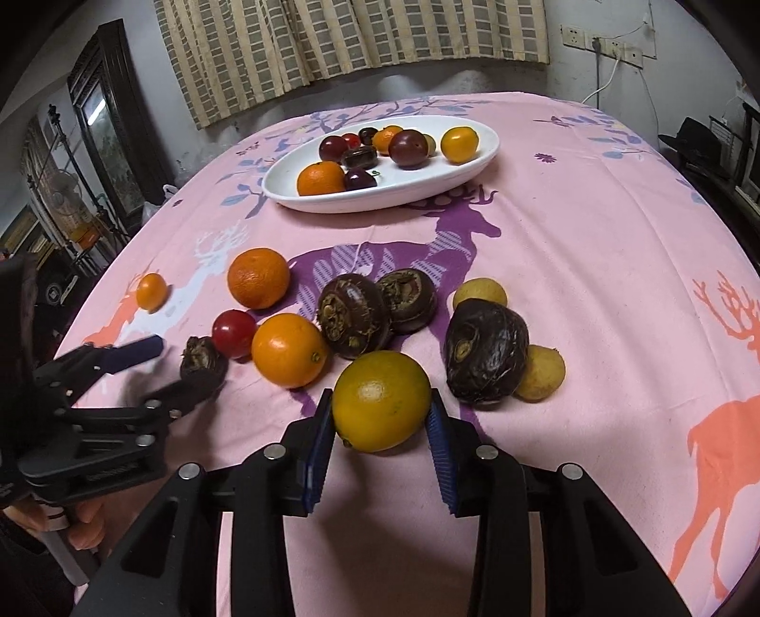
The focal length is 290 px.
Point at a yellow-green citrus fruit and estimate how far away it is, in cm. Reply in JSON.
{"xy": [380, 401], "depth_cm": 9.8}
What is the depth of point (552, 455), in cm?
9.8
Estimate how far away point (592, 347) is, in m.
0.119
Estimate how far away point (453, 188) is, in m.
0.235
